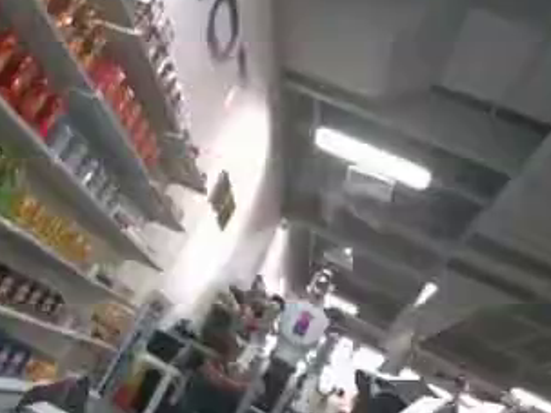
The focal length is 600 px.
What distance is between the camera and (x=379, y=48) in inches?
189.54

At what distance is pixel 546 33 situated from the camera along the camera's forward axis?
4.227 metres

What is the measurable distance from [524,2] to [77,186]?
313.6 centimetres

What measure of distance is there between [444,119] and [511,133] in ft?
1.804

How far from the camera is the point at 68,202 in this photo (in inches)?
111.14

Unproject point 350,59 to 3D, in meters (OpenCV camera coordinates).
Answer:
(0.580, -1.183, 5.072)

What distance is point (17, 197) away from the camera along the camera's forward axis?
1.984 metres

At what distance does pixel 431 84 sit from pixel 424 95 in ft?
0.714

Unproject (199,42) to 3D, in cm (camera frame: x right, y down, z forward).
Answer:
(-48.5, -100.7, 376.1)

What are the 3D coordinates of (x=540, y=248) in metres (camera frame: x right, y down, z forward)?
(2.380, 0.392, 5.774)

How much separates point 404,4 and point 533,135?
1740 millimetres

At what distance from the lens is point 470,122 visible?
17.840 ft

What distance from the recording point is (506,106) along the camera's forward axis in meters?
5.053

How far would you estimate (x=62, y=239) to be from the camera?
2.643 m

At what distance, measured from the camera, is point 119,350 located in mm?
4223

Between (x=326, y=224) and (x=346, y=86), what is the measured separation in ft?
8.413

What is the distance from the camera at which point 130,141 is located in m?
2.690

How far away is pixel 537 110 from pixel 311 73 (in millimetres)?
1823
